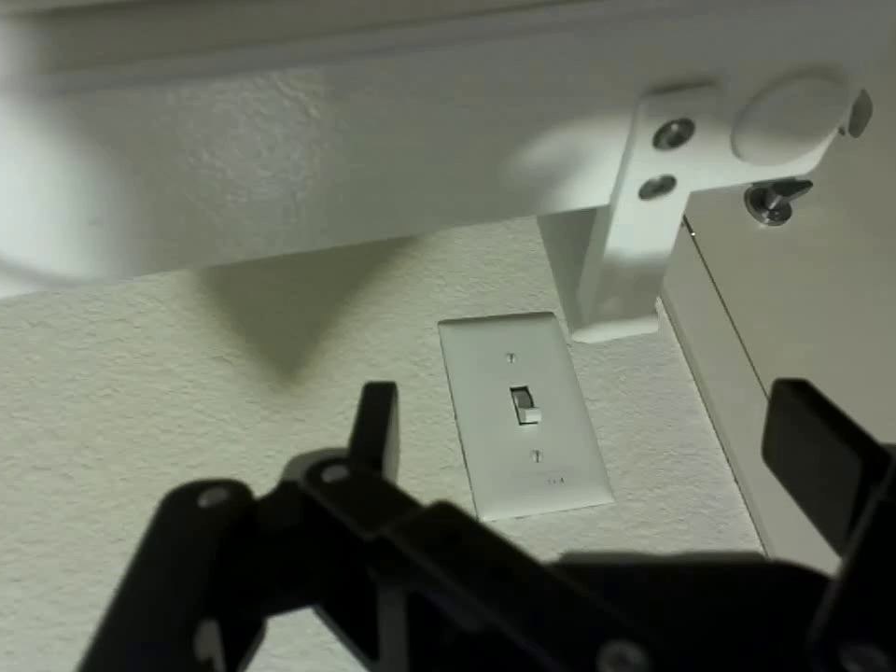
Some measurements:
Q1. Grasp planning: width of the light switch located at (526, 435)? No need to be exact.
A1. 7 cm

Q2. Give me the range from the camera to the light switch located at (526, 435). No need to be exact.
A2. 37 cm

